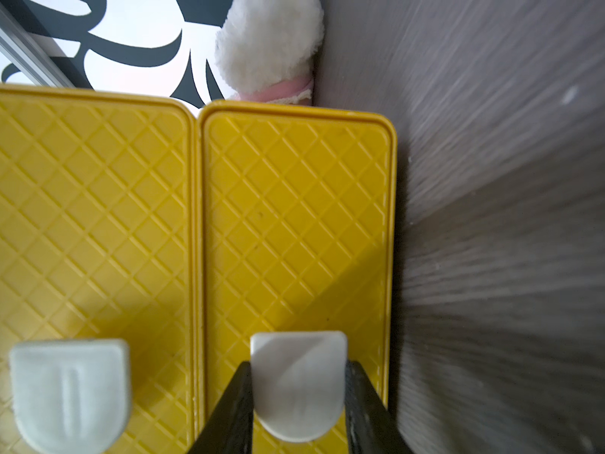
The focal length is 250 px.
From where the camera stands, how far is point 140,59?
40.1cm

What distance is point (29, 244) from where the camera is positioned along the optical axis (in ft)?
0.288

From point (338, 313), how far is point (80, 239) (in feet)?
0.312

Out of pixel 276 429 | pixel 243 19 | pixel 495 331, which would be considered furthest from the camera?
pixel 243 19

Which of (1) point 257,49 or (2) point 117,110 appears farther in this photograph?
(1) point 257,49

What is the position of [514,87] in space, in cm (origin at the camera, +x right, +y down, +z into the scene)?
(4.6, -2.8, 5.5)

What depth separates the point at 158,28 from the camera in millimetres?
358

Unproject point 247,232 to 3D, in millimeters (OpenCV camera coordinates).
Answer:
(-20, 2, 94)

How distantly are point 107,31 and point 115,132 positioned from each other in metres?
0.411

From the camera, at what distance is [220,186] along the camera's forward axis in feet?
0.303

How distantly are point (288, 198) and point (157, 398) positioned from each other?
82 millimetres

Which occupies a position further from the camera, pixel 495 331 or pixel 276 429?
pixel 276 429

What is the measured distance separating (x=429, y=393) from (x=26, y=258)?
143 mm

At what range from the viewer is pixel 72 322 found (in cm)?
8.9

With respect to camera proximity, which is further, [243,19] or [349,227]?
[243,19]

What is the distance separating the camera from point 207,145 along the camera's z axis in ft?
0.300

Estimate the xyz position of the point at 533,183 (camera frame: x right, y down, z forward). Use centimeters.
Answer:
(4.7, -0.8, 5.1)

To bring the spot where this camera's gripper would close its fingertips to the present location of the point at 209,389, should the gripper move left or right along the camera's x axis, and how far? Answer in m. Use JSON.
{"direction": "left", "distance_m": 0.036}

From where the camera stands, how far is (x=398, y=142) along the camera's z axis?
0.350 ft

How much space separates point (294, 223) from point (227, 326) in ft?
0.141

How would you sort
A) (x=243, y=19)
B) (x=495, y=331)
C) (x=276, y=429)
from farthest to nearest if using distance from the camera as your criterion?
(x=243, y=19) → (x=276, y=429) → (x=495, y=331)

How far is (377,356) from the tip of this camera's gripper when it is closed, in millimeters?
29

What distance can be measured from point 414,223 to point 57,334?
0.432 feet

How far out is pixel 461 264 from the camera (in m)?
0.071

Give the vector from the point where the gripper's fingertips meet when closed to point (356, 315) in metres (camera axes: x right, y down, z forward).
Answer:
(0.019, -0.019, 0.004)

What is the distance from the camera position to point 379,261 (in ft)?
0.324

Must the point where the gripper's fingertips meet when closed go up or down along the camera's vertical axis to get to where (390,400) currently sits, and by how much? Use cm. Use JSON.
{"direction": "down", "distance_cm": 2.1}
